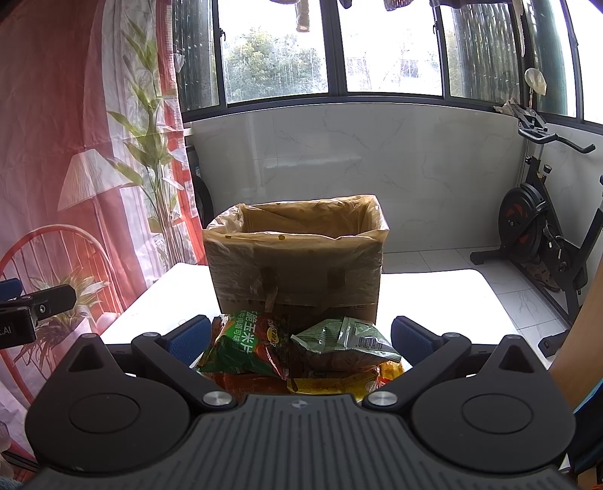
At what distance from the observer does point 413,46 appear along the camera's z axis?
4.397 ft

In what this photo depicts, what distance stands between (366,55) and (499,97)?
1023 millimetres

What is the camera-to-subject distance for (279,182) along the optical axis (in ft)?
5.480

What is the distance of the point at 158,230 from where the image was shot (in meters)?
0.835

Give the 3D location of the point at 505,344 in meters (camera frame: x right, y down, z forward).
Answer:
(0.067, 0.031, 0.069)

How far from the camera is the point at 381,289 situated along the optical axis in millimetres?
662

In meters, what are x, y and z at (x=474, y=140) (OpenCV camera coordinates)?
(1.116, -0.698, 1.448)

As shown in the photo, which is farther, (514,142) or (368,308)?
(514,142)

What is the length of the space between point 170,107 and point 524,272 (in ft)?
6.696

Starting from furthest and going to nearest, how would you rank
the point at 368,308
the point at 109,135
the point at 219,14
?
1. the point at 219,14
2. the point at 109,135
3. the point at 368,308

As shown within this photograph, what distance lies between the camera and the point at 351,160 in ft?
5.215

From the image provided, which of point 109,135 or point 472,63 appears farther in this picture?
point 472,63

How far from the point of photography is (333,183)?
165.8cm

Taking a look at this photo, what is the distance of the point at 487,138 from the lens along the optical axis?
1.427 metres

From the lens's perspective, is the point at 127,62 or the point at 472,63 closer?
the point at 127,62

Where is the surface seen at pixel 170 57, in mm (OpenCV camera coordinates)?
(-471, -702, 771)

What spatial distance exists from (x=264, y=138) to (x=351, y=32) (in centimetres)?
89.9

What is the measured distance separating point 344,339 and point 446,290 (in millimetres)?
384

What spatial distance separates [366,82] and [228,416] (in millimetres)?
1848

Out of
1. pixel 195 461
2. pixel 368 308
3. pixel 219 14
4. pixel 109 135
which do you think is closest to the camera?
pixel 195 461

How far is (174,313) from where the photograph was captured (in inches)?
24.58

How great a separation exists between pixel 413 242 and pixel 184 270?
1.489 metres

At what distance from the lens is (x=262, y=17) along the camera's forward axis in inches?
51.56
